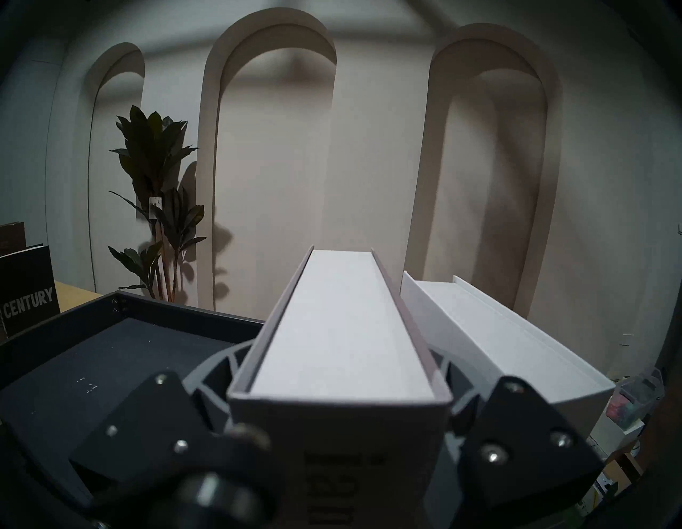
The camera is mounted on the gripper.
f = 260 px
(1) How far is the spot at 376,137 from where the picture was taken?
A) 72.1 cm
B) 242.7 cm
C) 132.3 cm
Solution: C
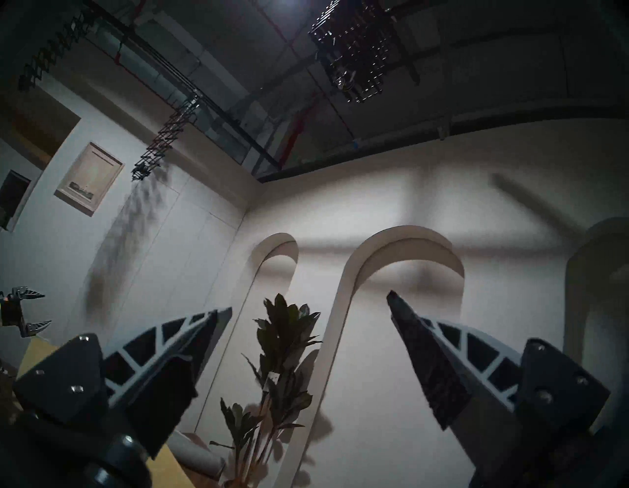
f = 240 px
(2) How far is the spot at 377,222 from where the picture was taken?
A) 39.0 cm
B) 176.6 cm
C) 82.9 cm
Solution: B
